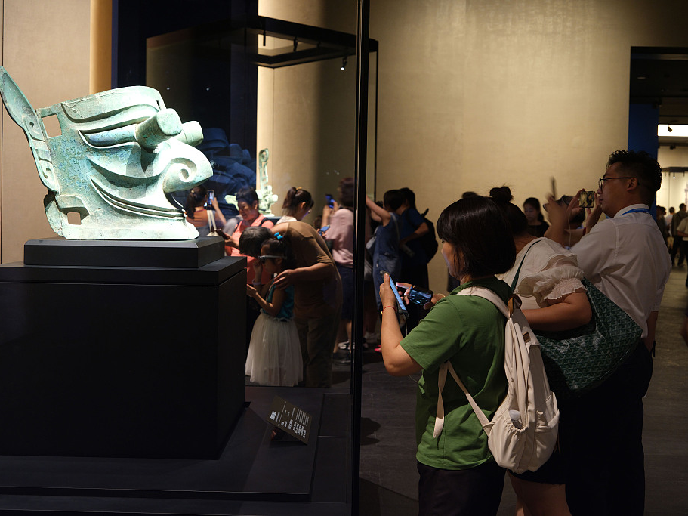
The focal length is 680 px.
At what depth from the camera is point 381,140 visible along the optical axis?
22.3ft

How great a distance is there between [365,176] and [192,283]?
2.49ft

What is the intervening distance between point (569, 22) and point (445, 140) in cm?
163

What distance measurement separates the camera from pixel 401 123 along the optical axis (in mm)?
6813

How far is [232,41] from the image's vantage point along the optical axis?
3820 millimetres

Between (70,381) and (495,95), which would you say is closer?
(70,381)

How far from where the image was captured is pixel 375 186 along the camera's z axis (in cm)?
650

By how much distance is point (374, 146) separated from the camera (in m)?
6.01

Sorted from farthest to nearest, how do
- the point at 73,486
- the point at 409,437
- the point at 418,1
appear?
the point at 418,1 > the point at 409,437 > the point at 73,486

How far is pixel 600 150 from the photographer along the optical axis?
6696 millimetres

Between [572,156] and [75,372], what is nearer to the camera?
[75,372]

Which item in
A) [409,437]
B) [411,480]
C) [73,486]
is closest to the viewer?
[73,486]

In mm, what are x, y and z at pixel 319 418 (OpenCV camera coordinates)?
(-103, 662, 2780)

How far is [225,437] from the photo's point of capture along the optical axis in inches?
97.0

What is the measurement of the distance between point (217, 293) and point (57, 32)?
1654 mm

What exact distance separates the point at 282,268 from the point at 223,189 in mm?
676

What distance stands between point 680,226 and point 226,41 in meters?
3.36

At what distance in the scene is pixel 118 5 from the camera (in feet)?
11.8

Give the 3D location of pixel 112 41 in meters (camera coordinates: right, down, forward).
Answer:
(-1.23, -1.16, 3.59)

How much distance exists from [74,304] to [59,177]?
2.00ft

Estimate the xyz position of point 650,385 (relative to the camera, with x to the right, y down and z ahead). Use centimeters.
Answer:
(231, 96, 513)

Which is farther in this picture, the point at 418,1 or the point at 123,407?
the point at 418,1

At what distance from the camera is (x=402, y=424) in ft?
13.5
